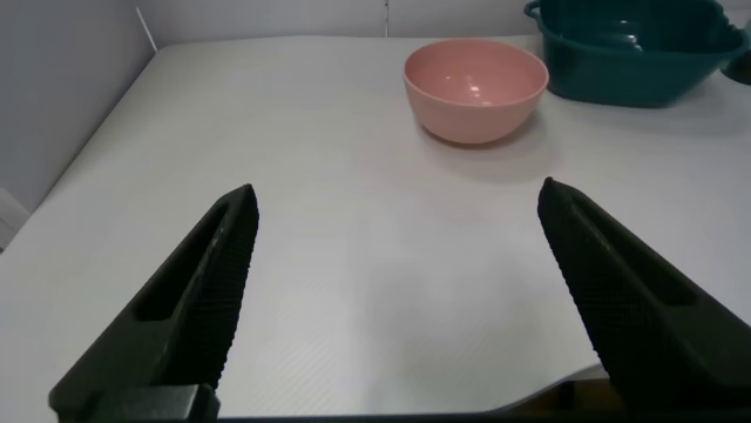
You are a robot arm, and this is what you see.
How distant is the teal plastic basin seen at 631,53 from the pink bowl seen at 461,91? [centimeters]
17.5
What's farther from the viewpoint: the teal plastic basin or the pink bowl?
pink bowl
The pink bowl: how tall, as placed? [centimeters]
6.5
